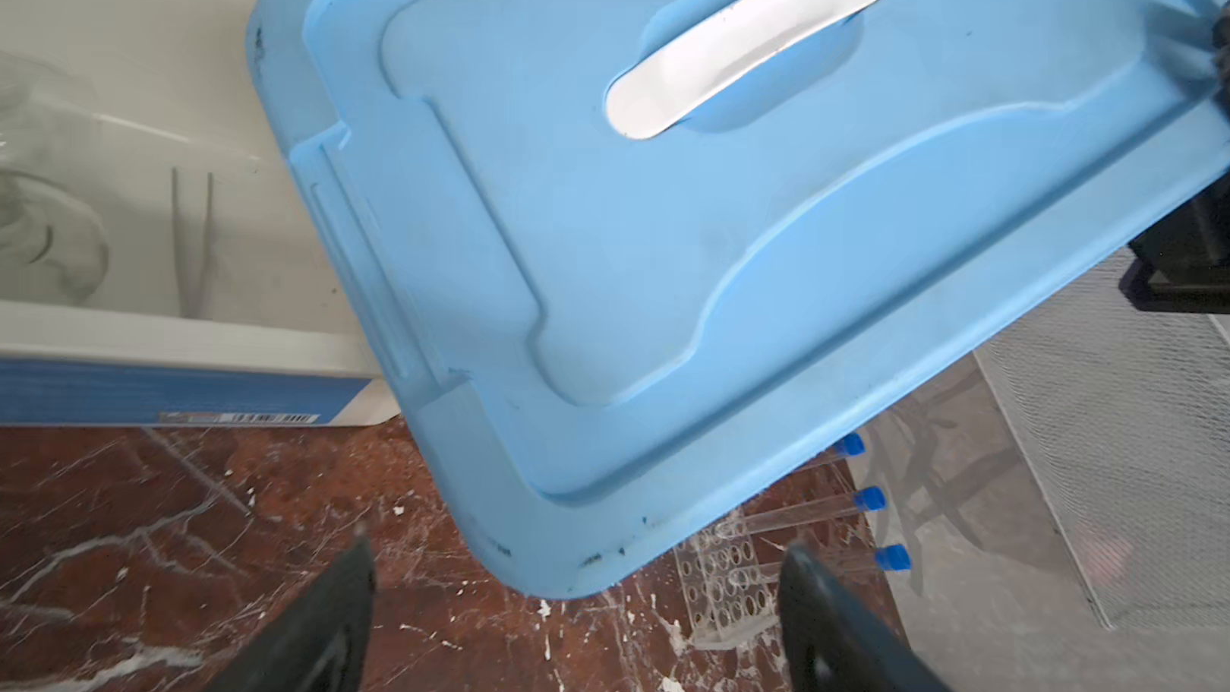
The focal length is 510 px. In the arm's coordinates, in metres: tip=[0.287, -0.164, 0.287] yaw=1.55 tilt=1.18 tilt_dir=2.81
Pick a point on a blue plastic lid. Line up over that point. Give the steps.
Blue plastic lid: at (893, 558)
Where the gripper would land: (259, 645)
Error right in the image ≈ 0.380 m
Error up in the image ≈ 0.050 m
Image right, in the arm's axes = (cos(yaw), sin(yaw)) = (cos(1.55), sin(1.55)) = (0.021, 1.000)
Image up, in the arm's axes = (-sin(yaw), cos(yaw)) = (-1.000, 0.021)
Move = error right × image right + error up × image up = 0.380 × (0.021, 1.000) + 0.050 × (-1.000, 0.021) = (-0.042, 0.381) m
Goal = tip + move = (0.287, -0.164) + (-0.042, 0.381) = (0.245, 0.217) m
Length of the move = √((-0.042)² + 0.381²) = 0.383 m
Lined up before moving (within 0.02 m)? 0.383 ≥ 0.02, so no
